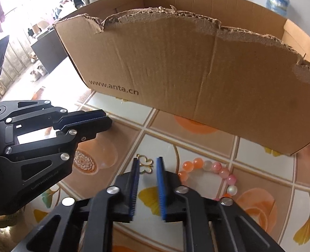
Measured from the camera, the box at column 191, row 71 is 10.1 cm away.
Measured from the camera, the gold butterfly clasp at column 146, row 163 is 13.5 cm away.
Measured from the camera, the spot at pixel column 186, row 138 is 14.5 cm away.
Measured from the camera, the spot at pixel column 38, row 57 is 86.3 cm away.
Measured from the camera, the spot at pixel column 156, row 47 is 9.3 cm away.
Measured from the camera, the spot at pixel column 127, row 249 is 9.3 cm away.
